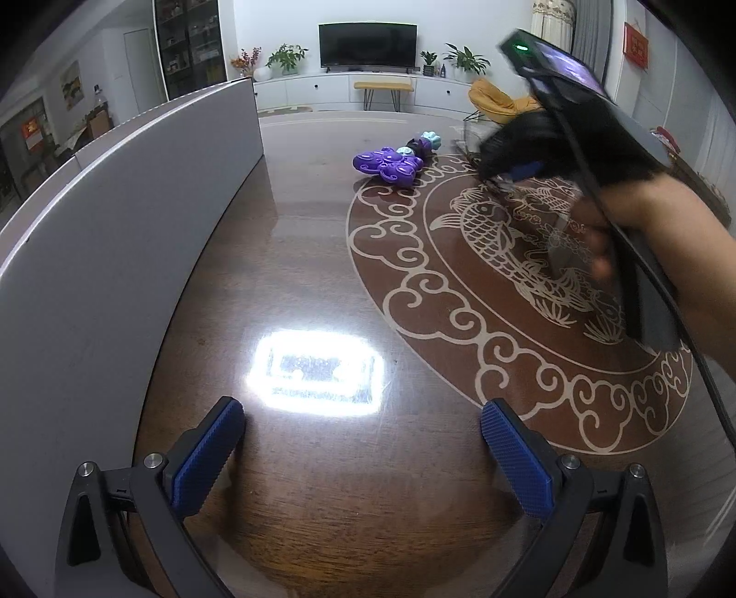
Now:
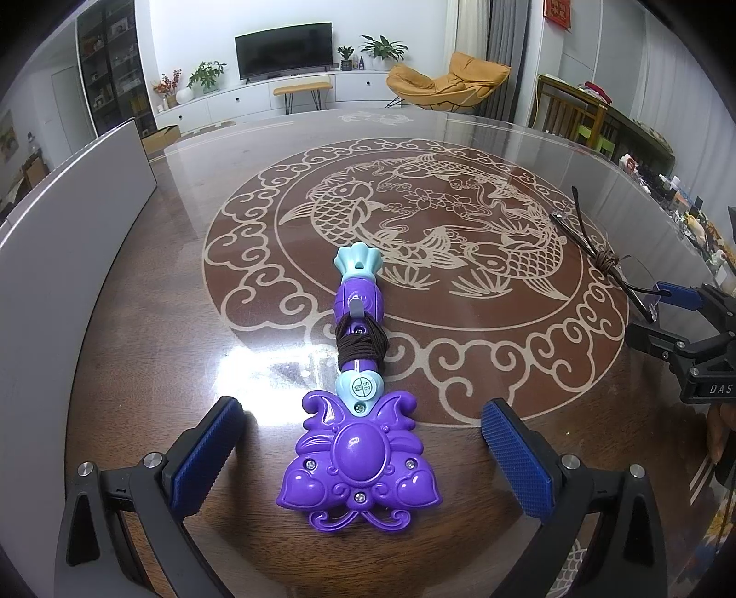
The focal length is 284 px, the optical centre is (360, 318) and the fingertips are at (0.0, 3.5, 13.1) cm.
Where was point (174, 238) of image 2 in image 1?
[303, 214]
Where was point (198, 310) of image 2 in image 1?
[354, 303]
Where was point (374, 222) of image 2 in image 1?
[520, 251]
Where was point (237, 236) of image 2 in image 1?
[385, 230]
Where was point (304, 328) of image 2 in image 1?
[476, 346]
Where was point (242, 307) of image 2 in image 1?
[408, 312]
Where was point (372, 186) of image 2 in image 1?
[509, 211]
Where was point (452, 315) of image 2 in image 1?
[587, 355]
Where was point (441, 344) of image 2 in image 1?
[581, 380]
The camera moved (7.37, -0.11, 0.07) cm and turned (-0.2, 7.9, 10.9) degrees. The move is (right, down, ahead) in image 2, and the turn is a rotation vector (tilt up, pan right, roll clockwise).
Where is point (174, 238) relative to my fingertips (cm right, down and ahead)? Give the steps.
In image 1: (303, 214)
Lens distortion: too large to triangulate
Depth by eye ≈ 20.1 cm
Right of the camera ≈ -16.2 cm
Down from the camera ≈ -6.9 cm
Offset = (right, down, depth) - fingertips = (-16.2, -6.9, 20.1) - (0.0, 3.5, 13.1) = (-16.2, -10.4, 7.0) cm
Would closing now pinch that exact spot? no
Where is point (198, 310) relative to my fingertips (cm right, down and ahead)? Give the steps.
In image 1: (354, 303)
Lens distortion: too large to triangulate
Depth by eye ≈ 15.6 cm
Right of the camera ≈ -10.1 cm
Down from the camera ≈ -0.5 cm
Offset = (right, down, depth) - fingertips = (-10.1, -0.5, 15.6) - (0.0, 3.5, 13.1) = (-10.1, -4.0, 2.5) cm
Would closing now pinch that exact spot? no
